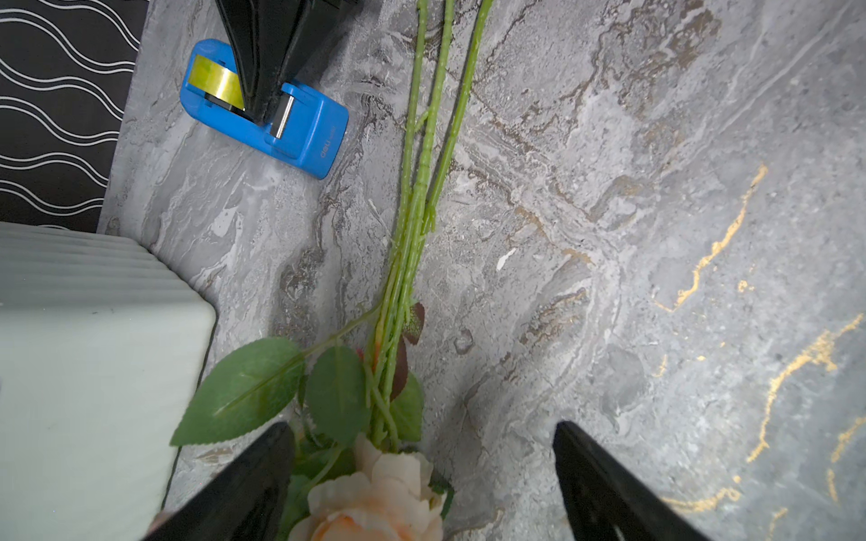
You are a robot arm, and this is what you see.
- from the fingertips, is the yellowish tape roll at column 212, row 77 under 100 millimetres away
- No.
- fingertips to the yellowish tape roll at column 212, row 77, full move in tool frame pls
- 129 millimetres to the left, 96 millimetres up, 144 millimetres forward.
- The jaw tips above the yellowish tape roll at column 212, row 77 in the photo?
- No.
